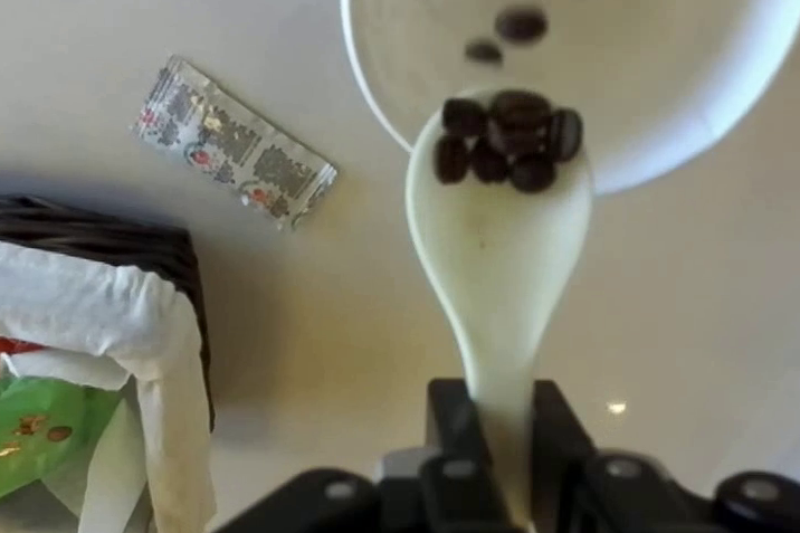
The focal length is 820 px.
Depth-wise, of the white plastic spoon located at (498,253) and the small silver sachet located at (236,143), the nearer is the white plastic spoon.
Of the two, the cloth-lined wicker basket located at (169,320) and the paper cup located at (722,96), the one nearest the camera is the paper cup.
